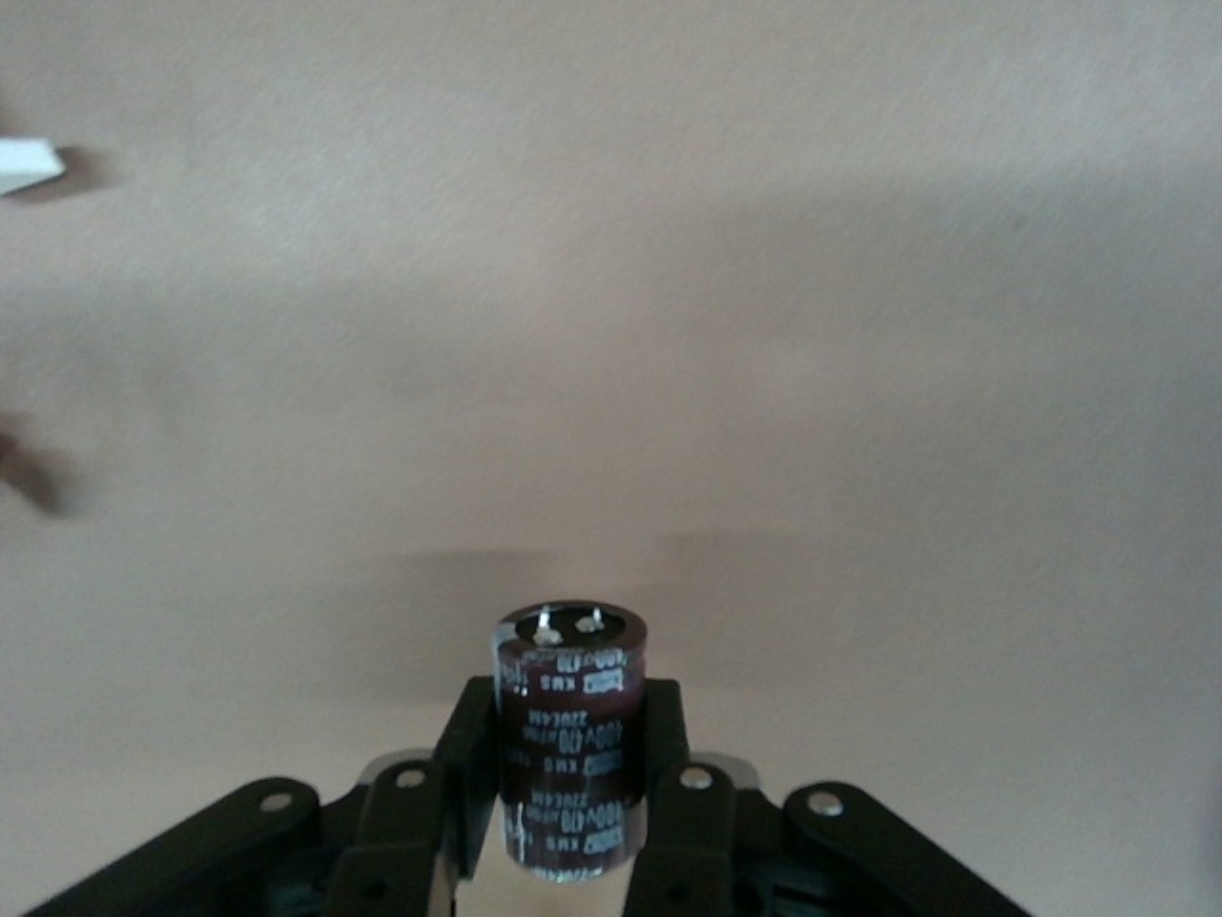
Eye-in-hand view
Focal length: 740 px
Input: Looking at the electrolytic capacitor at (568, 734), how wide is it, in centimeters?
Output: 2.6 cm
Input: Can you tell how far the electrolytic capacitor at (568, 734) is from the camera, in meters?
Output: 0.129 m
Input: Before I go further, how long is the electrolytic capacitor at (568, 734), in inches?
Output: 2.0 in
